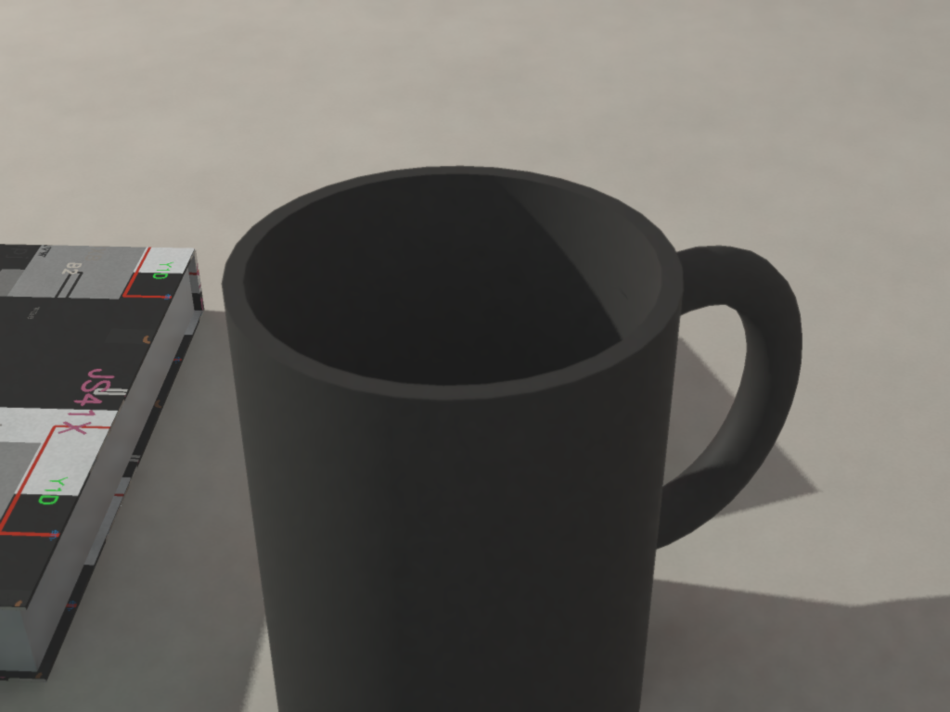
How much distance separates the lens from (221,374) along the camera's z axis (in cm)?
31.1

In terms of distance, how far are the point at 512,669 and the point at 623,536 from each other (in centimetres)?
2.5

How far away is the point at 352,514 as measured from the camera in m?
0.170

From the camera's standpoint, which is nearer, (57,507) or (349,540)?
(349,540)

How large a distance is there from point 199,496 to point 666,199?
0.181 metres

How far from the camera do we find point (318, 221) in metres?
0.202

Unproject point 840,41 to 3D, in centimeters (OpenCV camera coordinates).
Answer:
(14.3, -12.3, 49.8)

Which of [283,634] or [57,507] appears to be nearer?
[283,634]

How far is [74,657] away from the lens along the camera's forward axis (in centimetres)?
23.6

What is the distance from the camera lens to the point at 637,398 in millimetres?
169

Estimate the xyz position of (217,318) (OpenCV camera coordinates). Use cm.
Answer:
(-6.7, -1.0, 33.2)

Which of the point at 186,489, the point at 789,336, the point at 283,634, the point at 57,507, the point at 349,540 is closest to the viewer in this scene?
the point at 349,540

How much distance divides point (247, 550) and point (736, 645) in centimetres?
9.8

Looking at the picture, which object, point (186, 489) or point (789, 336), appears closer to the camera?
point (789, 336)

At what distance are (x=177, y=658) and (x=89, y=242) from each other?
16.8cm

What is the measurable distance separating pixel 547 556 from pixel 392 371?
63mm

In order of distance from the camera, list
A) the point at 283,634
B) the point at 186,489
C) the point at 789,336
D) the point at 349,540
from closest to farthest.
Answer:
the point at 349,540, the point at 283,634, the point at 789,336, the point at 186,489

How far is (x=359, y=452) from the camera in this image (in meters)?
0.163

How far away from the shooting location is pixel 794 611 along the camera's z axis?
0.803ft

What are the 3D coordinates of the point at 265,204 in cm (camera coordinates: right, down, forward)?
(-6.3, -4.6, 38.6)

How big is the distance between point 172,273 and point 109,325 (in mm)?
26

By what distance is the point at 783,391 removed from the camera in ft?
0.746

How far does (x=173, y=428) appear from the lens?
293mm
